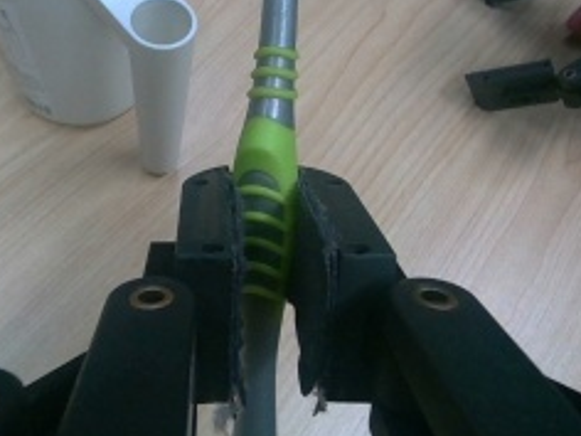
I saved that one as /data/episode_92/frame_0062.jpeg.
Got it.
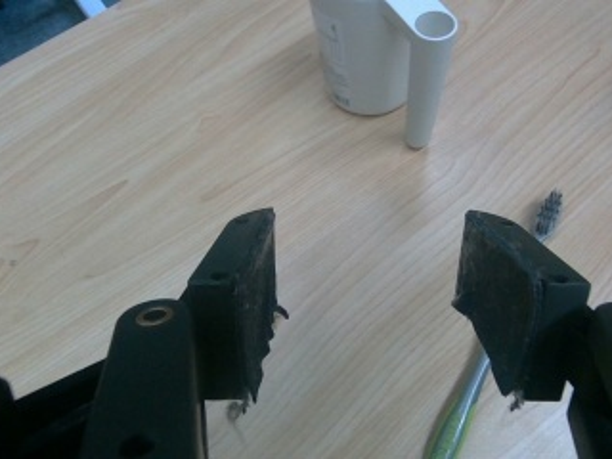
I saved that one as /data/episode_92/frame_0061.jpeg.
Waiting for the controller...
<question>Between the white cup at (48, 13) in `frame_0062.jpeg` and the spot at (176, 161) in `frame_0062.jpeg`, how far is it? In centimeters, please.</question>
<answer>approx 8.7 centimeters</answer>
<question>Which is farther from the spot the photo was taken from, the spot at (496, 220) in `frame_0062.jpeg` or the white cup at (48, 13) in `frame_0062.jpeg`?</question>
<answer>That would be the spot at (496, 220) in `frame_0062.jpeg`.</answer>
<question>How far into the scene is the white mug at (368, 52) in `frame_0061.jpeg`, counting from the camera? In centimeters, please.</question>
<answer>Close to 24.9 centimeters.</answer>
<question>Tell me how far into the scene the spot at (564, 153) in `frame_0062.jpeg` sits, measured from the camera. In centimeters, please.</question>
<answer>Depth: 30.8 centimeters.</answer>
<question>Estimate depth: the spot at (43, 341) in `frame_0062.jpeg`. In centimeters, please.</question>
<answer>Estimated at 20.8 centimeters.</answer>
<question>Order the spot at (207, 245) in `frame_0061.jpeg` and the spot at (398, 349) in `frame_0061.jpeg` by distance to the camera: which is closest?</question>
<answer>I'd say the spot at (398, 349) in `frame_0061.jpeg`.</answer>
